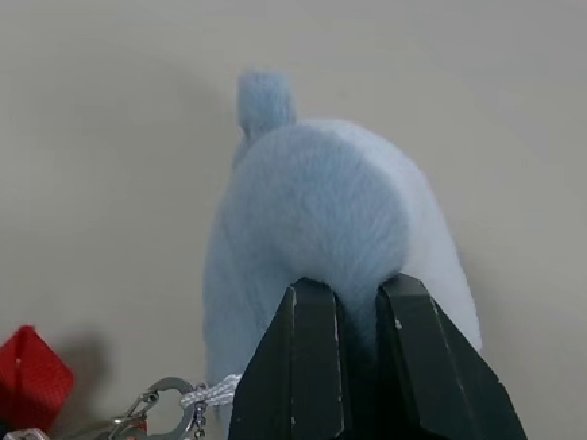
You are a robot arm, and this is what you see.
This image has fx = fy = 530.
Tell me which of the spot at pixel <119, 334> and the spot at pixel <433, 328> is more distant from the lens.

the spot at pixel <119, 334>

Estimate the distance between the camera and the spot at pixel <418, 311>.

7.5 centimetres

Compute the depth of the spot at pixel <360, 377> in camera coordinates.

7.9 centimetres

